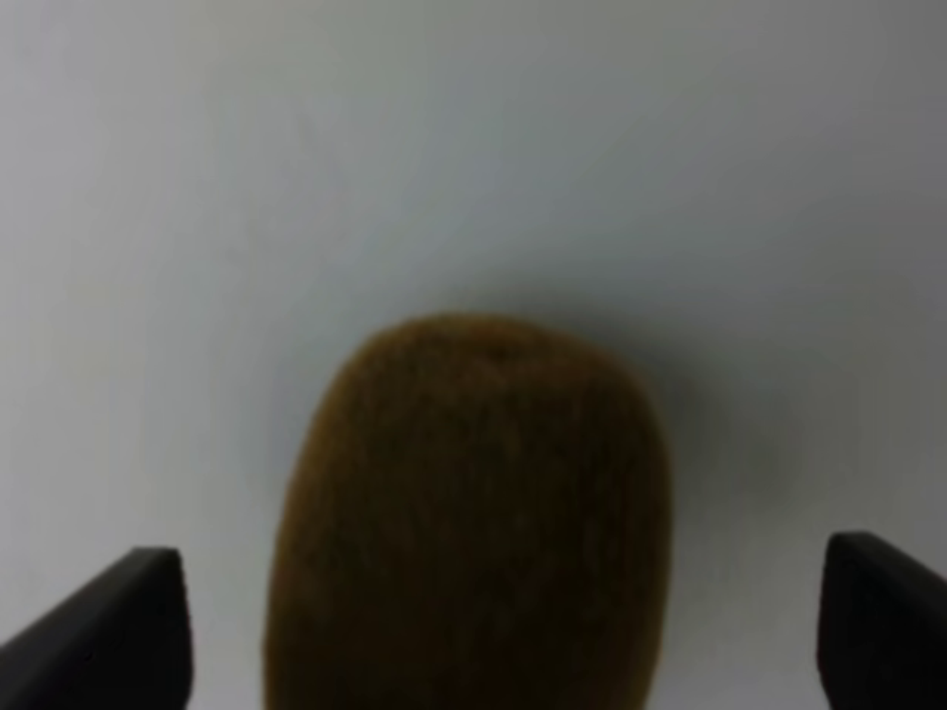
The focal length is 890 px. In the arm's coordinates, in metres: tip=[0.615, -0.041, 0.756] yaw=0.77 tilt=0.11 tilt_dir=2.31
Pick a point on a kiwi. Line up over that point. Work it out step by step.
Kiwi: pixel (471, 518)
Going straight down, the gripper lands at: (505, 589)
Gap right in the picture ≈ -0.004 m
Gap up in the picture ≈ 0.010 m
Picture right, in the arm's axes = (cos(yaw), sin(yaw)) = (cos(0.77), sin(0.77)) = (0.718, 0.696)
Picture up, in the arm's axes = (-sin(yaw), cos(yaw)) = (-0.696, 0.718)
Move = gap right × picture right + gap up × picture up = -0.004 × (0.718, 0.696) + 0.010 × (-0.696, 0.718) = (-0.010, 0.004) m
New position = tip + move = (0.615, -0.041) + (-0.010, 0.004) = (0.605, -0.037) m
Distance to move = √((-0.010)² + 0.004²) = 0.011 m
Lined up to begin with (within 0.02 m)? 0.011 < 0.02, so yes
